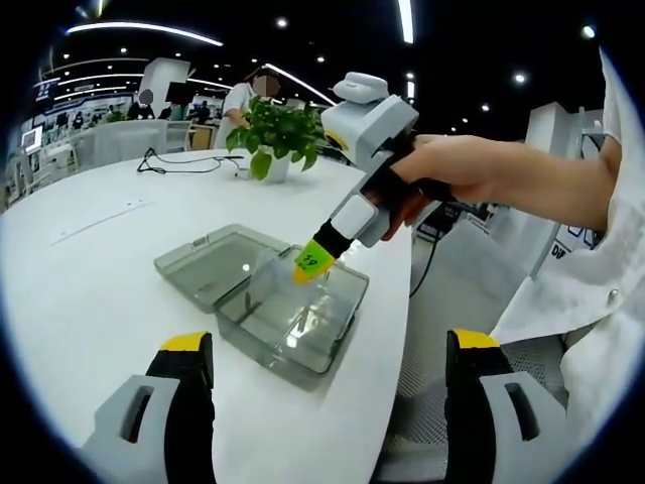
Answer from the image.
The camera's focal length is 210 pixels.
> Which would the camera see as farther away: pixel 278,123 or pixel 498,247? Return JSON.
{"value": "pixel 278,123"}
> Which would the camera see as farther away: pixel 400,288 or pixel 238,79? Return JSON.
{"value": "pixel 238,79"}
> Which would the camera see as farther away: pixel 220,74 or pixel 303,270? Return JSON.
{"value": "pixel 220,74"}
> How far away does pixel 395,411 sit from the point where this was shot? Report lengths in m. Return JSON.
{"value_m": 0.161}
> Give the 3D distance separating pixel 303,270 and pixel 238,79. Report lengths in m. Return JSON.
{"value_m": 6.006}
